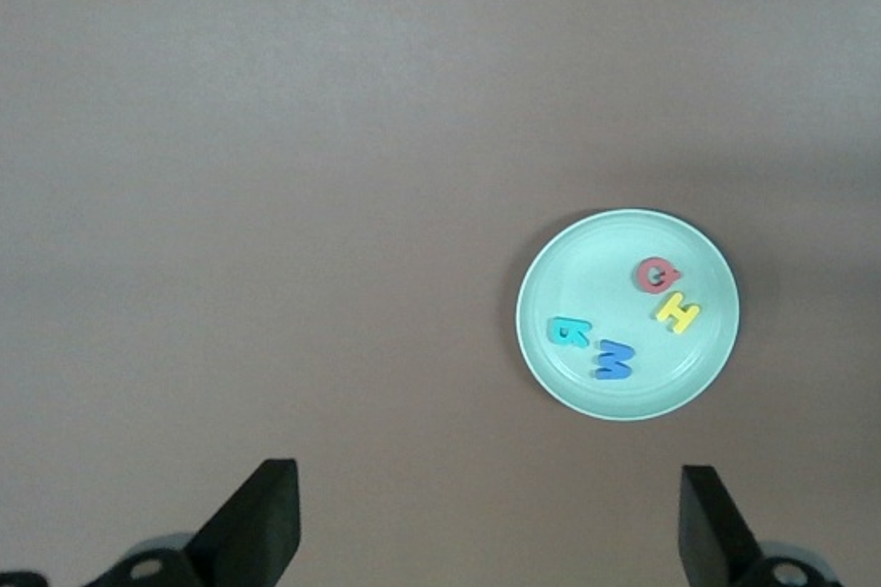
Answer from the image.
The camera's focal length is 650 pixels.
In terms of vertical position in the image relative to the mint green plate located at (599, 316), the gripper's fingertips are further down.
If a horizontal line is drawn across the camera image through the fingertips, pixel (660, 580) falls below it.
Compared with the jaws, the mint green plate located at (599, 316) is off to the right.
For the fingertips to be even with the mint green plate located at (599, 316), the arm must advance 44cm.
